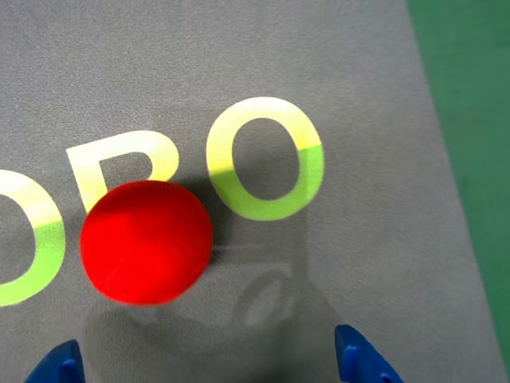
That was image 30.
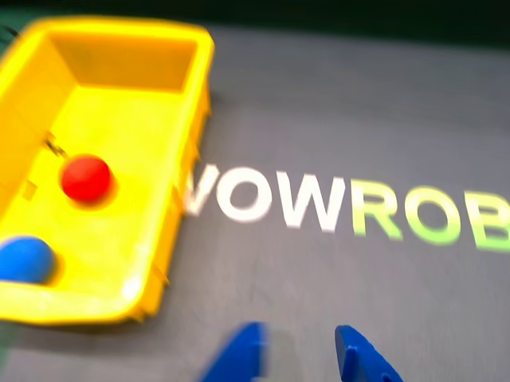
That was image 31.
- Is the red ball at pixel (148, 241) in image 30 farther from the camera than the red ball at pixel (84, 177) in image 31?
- no
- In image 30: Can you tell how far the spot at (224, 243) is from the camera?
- 3.8 inches
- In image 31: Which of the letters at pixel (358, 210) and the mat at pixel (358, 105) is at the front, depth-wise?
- the letters
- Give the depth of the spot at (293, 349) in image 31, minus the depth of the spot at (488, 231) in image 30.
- 2.1 inches
